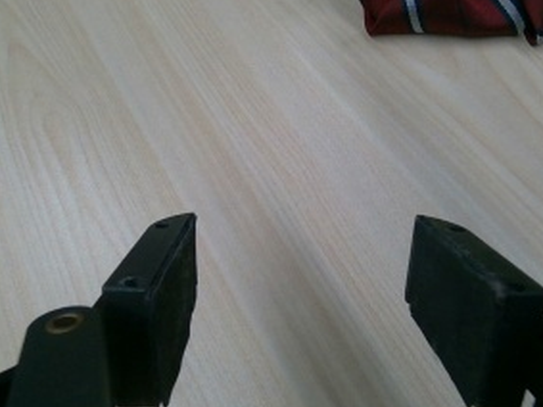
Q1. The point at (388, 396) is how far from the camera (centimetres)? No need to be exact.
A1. The depth is 15cm.

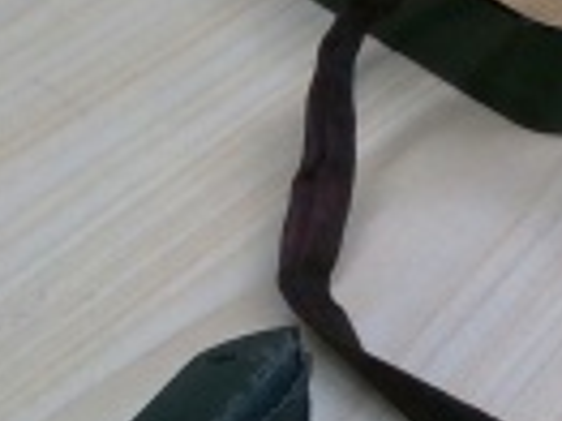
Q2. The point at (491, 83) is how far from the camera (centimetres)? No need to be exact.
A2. The depth is 21cm.

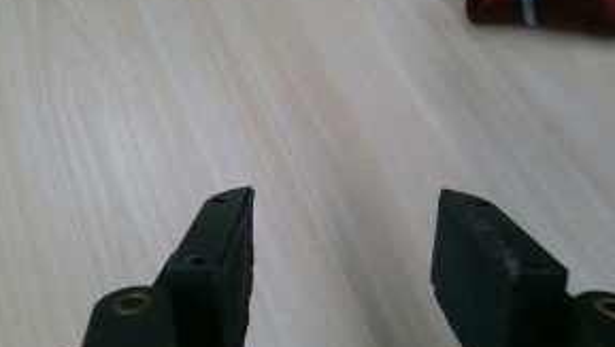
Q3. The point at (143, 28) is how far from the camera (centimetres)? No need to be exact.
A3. The depth is 20cm.

